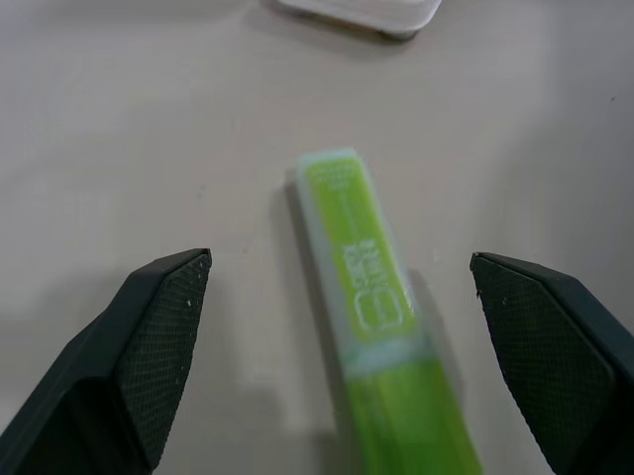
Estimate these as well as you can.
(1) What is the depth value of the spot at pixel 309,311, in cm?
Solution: about 12.1 cm
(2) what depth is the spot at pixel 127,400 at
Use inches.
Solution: about 2.4 in
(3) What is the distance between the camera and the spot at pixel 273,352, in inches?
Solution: about 4.5 in
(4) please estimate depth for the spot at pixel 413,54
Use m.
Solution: about 0.182 m
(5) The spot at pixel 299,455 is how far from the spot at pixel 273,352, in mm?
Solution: about 28 mm
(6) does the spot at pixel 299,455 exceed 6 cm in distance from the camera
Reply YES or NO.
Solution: YES
